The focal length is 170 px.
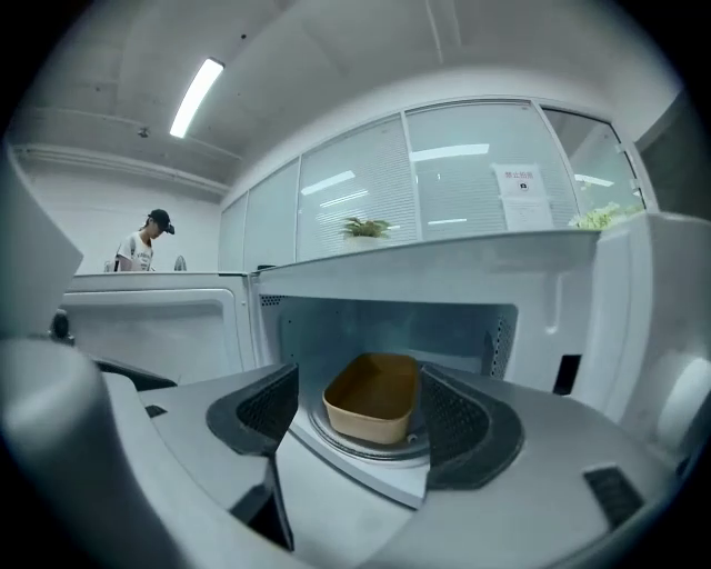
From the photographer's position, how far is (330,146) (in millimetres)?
1351

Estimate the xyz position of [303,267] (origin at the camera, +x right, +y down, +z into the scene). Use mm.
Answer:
(-50, -16, 155)

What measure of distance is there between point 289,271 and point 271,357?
0.513ft

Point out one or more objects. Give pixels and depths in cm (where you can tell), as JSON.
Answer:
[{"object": "ceiling strip light", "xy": [197, 95]}, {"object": "food container", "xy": [374, 412], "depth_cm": 20.7}]

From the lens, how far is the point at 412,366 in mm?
275

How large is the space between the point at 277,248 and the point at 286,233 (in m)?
0.193

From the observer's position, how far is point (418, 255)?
8.9 cm

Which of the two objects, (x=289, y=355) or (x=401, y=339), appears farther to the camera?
(x=401, y=339)

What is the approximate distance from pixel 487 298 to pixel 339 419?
193 millimetres

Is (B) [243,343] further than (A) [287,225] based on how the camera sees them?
No

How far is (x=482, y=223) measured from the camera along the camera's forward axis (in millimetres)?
827

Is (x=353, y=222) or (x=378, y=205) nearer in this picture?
(x=353, y=222)

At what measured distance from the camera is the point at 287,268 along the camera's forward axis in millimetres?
174

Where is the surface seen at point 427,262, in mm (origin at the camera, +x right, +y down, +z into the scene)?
(38, -11, 87)

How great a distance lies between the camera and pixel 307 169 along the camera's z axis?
1.483 m

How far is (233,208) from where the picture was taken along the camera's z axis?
7.396ft

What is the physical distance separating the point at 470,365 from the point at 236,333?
0.408 metres

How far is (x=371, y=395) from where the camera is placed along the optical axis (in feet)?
0.807
